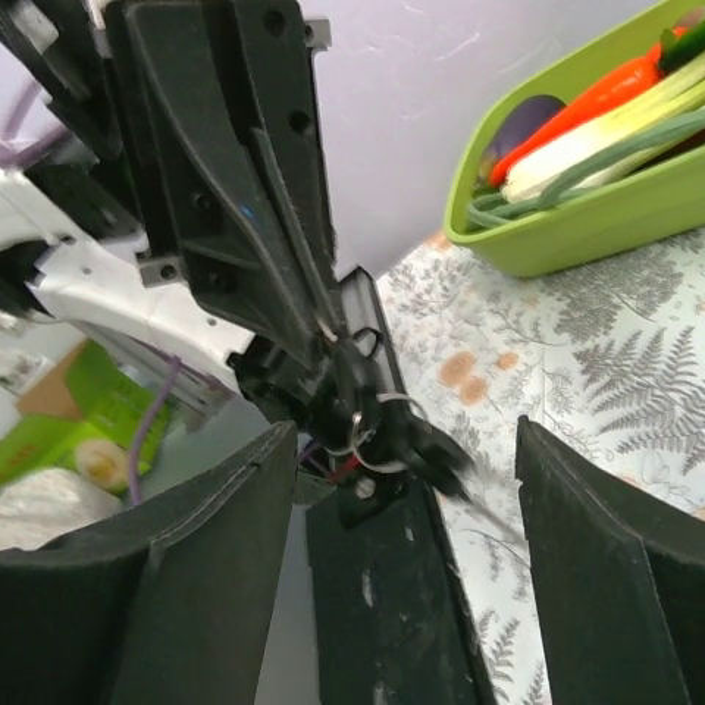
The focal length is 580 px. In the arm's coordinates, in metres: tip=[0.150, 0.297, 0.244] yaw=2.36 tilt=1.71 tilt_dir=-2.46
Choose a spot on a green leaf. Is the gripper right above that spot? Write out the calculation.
Green leaf: at (699, 37)
Spot straight below the gripper: (698, 700)
Gap right in the image ≈ 0.186 m
Gap up in the image ≈ 0.380 m
Image right, in the arm's axes = (cos(yaw), sin(yaw)) = (cos(2.36), sin(2.36)) = (-0.710, 0.704)
Image up, in the arm's axes = (-sin(yaw), cos(yaw)) = (-0.704, -0.710)
Move = gap right · image right + gap up · image up = 0.186 · (-0.710, 0.704) + 0.380 · (-0.704, -0.710) = (-0.400, -0.139) m
Goal = tip + move = (0.150, 0.297) + (-0.400, -0.139) = (-0.250, 0.158) m
Length of the move = √((-0.400)² + (-0.139)²) = 0.423 m
Lined up (within 0.02 m)? 0.423 ≥ 0.02, so no
